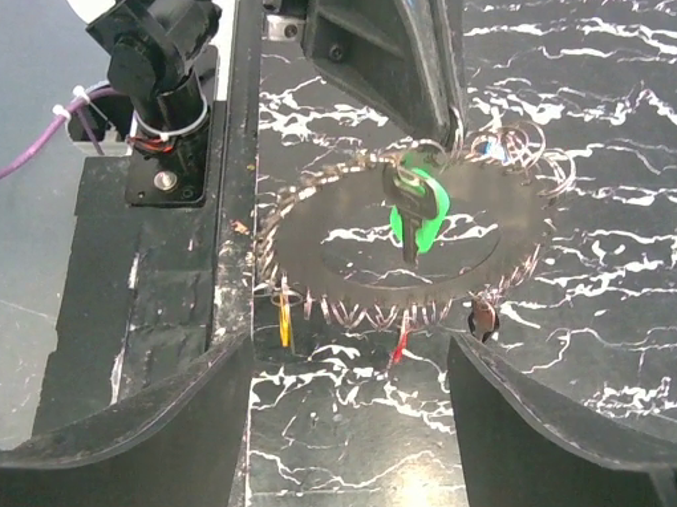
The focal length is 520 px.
I'm wondering how far the point at (668, 331) is from the point at (64, 362). Give it in centimeters. A rough figure will do.
=> In the real scene, the point at (64, 362) and the point at (668, 331) are separated by 49 cm, point to point.
How far from the point at (283, 121) is the point at (24, 434) in centimeters? A rough figure will do.
=> The point at (283, 121) lies at a distance from the point at (24, 434) of about 34 cm.
Camera distance of the point at (673, 220) in centimeters? A rough figure will do.
=> The depth at the point at (673, 220) is 47 cm.
does the point at (668, 331) sit further than 85 cm away from the lens
=> no
